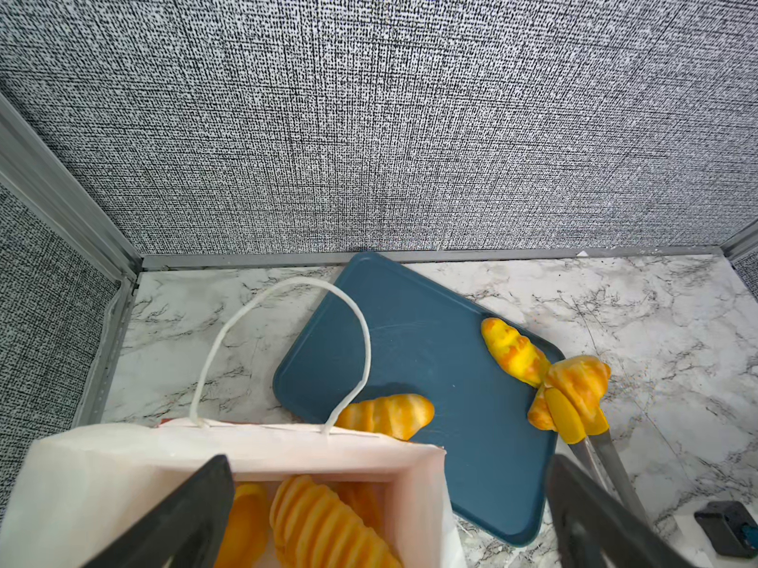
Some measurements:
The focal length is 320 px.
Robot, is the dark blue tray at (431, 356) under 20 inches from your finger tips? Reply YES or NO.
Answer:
YES
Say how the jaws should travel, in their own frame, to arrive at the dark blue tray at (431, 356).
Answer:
3.0 inches to the right, 8.1 inches down, 12.2 inches forward
